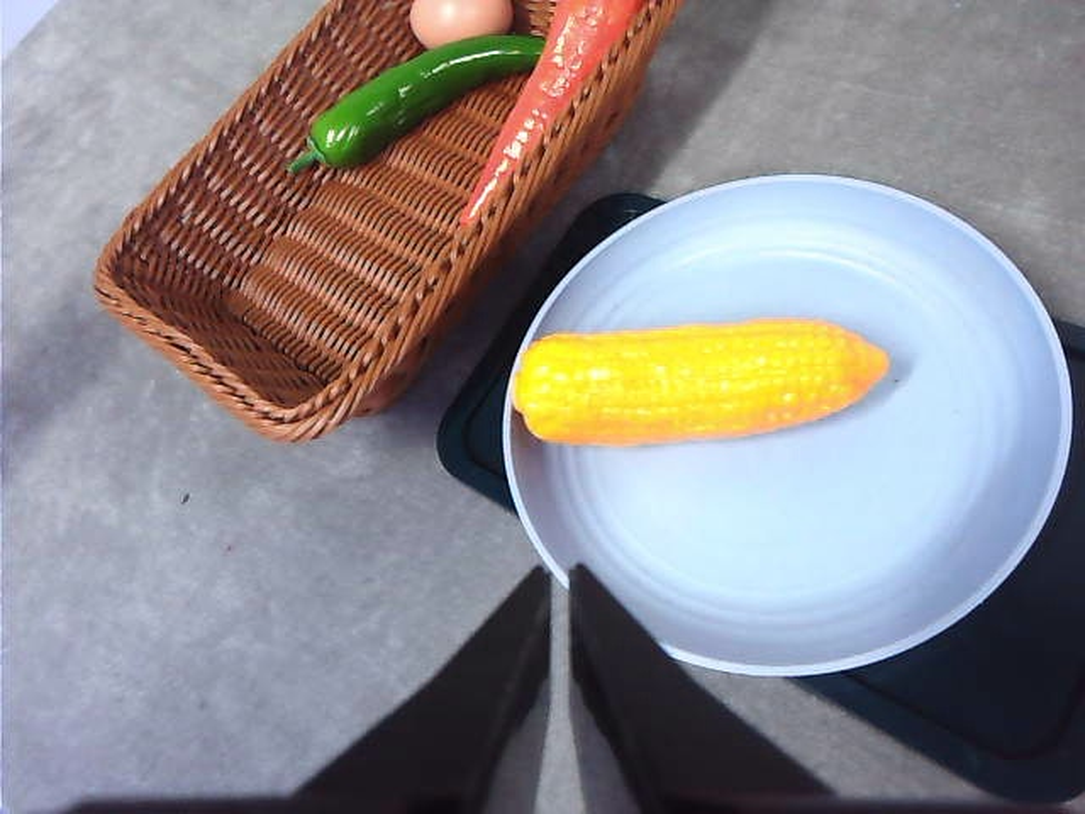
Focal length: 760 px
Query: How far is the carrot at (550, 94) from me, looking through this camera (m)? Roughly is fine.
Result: 0.35 m
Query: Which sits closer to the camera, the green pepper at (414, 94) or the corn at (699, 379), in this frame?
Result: The corn
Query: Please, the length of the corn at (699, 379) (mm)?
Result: 138 mm
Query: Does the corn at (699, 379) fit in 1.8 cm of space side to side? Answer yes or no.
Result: No
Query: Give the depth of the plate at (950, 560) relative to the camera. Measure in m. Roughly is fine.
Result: 0.25 m
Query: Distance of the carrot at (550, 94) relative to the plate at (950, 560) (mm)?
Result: 253 mm
